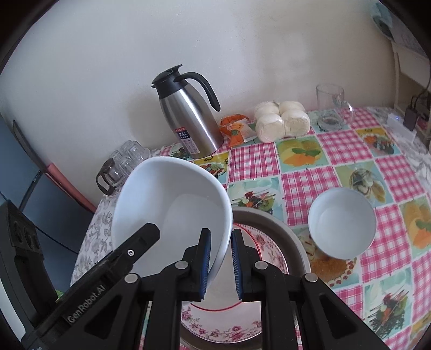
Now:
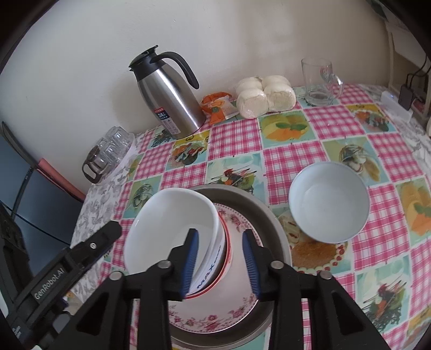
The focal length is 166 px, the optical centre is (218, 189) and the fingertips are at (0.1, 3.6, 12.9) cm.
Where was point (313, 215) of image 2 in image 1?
[328, 234]
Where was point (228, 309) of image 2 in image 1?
[251, 320]
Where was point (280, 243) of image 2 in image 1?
[302, 261]
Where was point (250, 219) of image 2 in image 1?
[273, 239]
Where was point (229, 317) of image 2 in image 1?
[254, 327]
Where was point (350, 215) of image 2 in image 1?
[359, 234]
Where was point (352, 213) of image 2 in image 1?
[360, 232]
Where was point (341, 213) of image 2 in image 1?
[351, 232]
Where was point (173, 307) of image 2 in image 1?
[197, 320]
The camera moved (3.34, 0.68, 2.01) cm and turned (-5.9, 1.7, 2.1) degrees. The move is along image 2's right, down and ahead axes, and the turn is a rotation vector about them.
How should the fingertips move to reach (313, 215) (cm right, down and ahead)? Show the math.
Match in image 1: (328, 234)
Lens distortion: too large to triangulate
Depth ≈ 19.8 cm
Right of the camera ≈ 13.0 cm
Down from the camera ≈ 3.5 cm
Offset = (right, down, depth) − fingertips = (13.0, 3.5, 19.8) − (0.1, 3.6, 12.9) = (12.9, -0.1, 6.9) cm
Is that point where the fingertips would close? no
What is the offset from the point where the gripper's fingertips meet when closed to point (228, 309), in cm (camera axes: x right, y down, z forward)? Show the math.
Match in image 1: (251, 320)
Lens distortion: too large to triangulate
Depth ≈ 16.6 cm
Right of the camera ≈ 1.2 cm
Down from the camera ≈ 14.9 cm
Offset = (right, down, depth) − fingertips = (1.2, 14.9, 16.6) − (0.1, 3.6, 12.9) = (1.1, 11.3, 3.7) cm
Is that point where the fingertips would close? no
